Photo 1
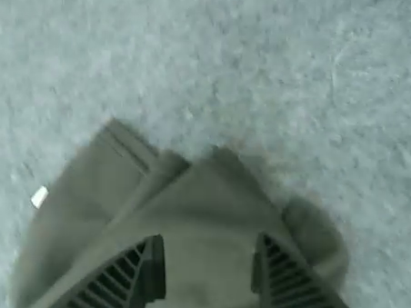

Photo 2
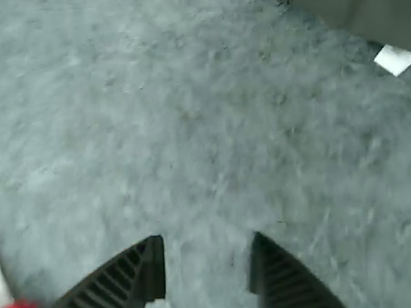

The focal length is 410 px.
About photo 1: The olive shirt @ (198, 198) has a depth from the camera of 26.8 cm.
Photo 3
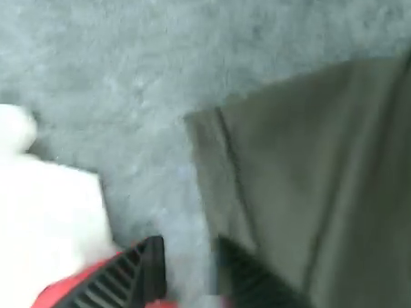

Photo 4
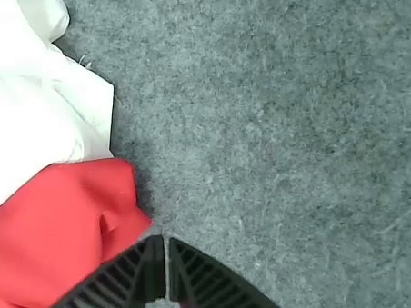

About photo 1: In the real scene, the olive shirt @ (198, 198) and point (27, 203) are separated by 13.8 cm, point to point.
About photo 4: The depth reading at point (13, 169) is 21.0 cm.
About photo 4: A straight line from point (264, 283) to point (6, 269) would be 15.3 cm long.
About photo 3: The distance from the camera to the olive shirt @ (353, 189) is 21.4 cm.
